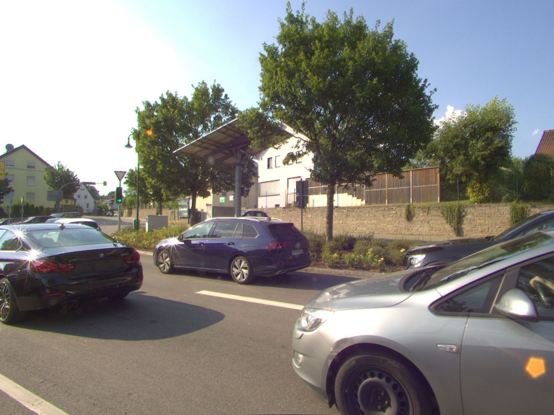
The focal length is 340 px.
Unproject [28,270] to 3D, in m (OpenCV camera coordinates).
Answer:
(-3.33, 0.81, 4.65)

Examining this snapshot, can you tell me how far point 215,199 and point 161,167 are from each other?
1455 inches

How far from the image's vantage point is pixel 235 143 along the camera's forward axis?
14.9 metres

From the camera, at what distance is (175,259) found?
887 cm

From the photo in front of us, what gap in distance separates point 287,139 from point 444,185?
20.5 metres

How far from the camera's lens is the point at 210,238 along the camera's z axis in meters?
8.26

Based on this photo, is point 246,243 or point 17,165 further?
point 17,165

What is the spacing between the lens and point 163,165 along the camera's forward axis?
642 inches

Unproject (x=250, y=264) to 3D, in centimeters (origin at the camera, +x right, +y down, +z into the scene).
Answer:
(-57, 121, 743)

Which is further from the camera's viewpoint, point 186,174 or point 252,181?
point 252,181

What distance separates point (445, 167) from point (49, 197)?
52.7 meters

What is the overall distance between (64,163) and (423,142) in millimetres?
60444

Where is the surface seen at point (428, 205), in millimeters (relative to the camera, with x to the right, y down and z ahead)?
(10476, -124, 23192)

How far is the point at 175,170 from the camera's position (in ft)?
55.4

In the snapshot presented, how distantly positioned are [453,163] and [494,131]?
289cm

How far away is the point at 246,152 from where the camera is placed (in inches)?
617

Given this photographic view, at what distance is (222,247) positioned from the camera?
7.92 m

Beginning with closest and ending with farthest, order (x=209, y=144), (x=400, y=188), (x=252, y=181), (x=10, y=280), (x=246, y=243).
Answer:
(x=10, y=280) < (x=246, y=243) < (x=209, y=144) < (x=252, y=181) < (x=400, y=188)

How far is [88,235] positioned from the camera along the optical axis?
6.03 meters

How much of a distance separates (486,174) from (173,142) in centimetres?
1912

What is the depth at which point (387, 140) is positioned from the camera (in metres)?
9.78

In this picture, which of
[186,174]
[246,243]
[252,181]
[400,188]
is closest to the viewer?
[246,243]

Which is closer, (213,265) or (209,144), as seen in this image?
(213,265)
